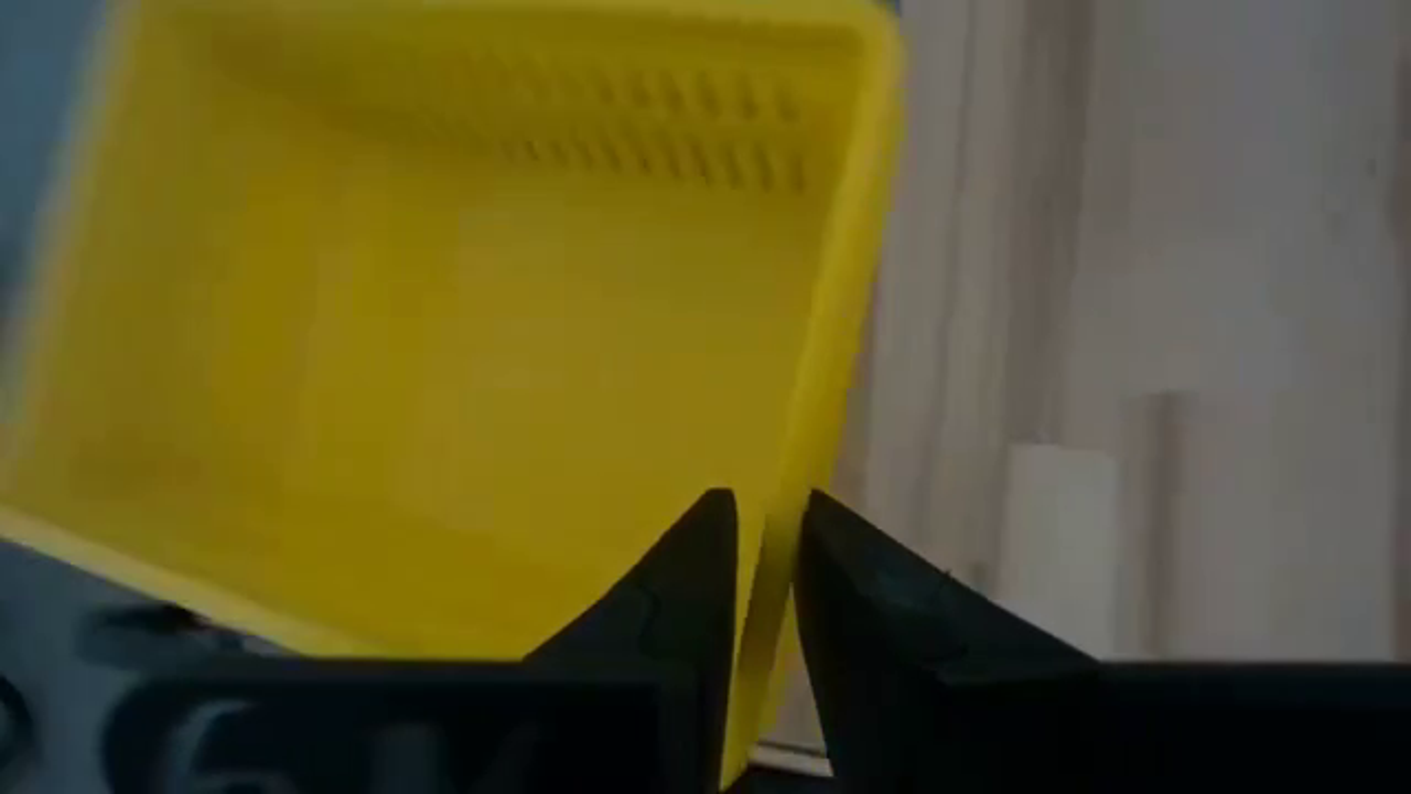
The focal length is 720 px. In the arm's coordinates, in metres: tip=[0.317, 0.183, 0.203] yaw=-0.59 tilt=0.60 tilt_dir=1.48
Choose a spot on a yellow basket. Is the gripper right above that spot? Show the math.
Yellow basket: pixel (457, 252)
Spot straight below the gripper: (889, 525)
Offset right in the image ≈ -0.094 m
Offset up in the image ≈ 0.073 m
Image right, in the arm's axes = (cos(yaw), sin(yaw)) = (cos(-0.59), sin(-0.59)) = (0.831, -0.556)
Image up, in the arm's axes = (-sin(yaw), cos(yaw)) = (0.556, 0.831)
Move = offset right · image right + offset up · image up = -0.094 · (0.831, -0.556) + 0.073 · (0.556, 0.831) = (-0.038, 0.113) m
Target = tip + move = (0.317, 0.183) + (-0.038, 0.113) = (0.279, 0.296) m
Distance to move = √((-0.038)² + 0.113²) = 0.119 m
Lined up (within 0.02 m)? 0.119 ≥ 0.02, so no
